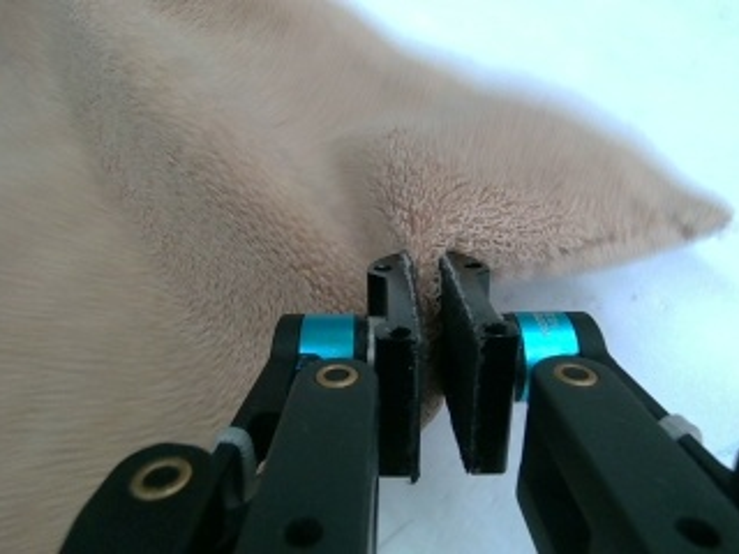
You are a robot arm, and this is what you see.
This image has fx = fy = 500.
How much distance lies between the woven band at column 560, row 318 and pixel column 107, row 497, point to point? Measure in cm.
not found

